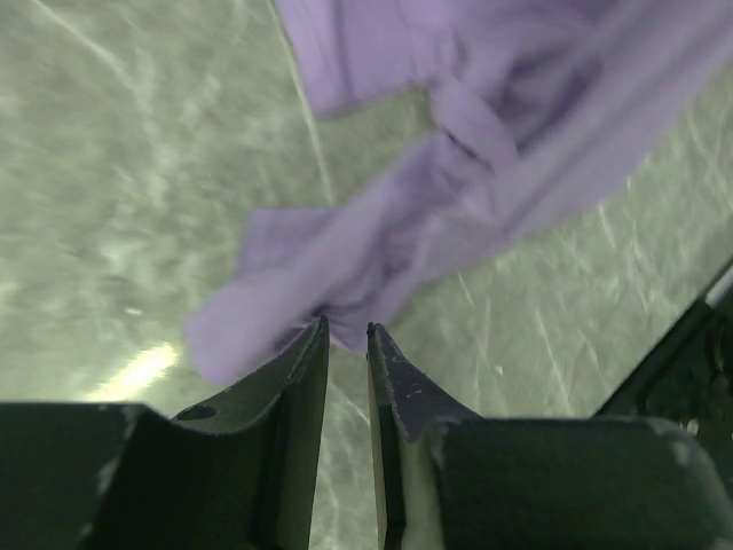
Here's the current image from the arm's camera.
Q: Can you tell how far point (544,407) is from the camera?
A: In camera coordinates, point (544,407) has a depth of 32.2 cm.
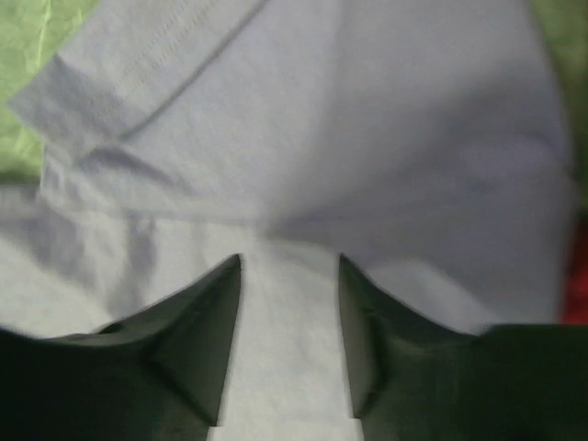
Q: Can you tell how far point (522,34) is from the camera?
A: In camera coordinates, point (522,34) has a depth of 11.8 cm.
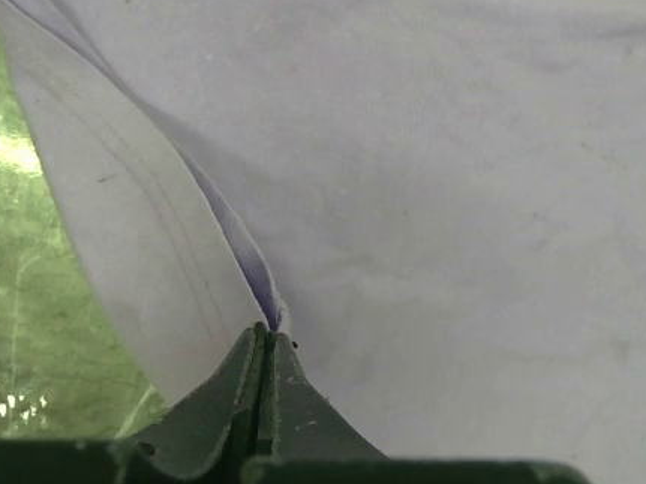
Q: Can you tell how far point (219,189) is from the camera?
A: In camera coordinates, point (219,189) has a depth of 25.9 cm.
